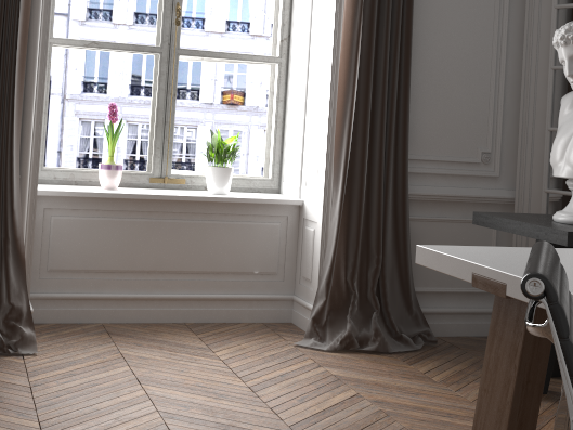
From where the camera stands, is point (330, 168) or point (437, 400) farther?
point (330, 168)

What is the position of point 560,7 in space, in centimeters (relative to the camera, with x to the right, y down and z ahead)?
(148, -112, 509)

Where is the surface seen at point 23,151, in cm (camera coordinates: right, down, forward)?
(-125, -30, 453)

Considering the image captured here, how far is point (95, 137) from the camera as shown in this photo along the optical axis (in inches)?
323

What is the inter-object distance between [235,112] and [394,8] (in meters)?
3.63

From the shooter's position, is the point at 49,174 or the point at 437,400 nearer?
the point at 437,400

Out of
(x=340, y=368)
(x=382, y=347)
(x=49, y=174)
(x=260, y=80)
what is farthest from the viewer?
(x=260, y=80)

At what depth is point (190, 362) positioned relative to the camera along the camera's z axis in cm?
447

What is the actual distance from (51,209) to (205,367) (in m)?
1.27

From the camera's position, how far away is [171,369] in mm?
4317

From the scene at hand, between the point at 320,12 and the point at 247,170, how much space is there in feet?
11.3

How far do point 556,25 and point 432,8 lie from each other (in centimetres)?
67

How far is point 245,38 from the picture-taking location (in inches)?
331

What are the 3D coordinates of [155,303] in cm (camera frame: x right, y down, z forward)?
(-70, 47, 523)

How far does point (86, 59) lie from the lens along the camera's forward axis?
808 cm

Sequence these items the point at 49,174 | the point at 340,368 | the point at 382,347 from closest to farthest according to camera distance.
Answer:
the point at 340,368
the point at 382,347
the point at 49,174

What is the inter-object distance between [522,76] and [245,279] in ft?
6.28

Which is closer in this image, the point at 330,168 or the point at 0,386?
the point at 0,386

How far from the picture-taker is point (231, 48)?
27.6ft

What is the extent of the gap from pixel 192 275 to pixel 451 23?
1992mm

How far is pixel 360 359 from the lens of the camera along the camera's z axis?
475 cm

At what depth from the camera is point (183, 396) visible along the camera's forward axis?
3.93 meters

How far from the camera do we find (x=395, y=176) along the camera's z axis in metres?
5.12
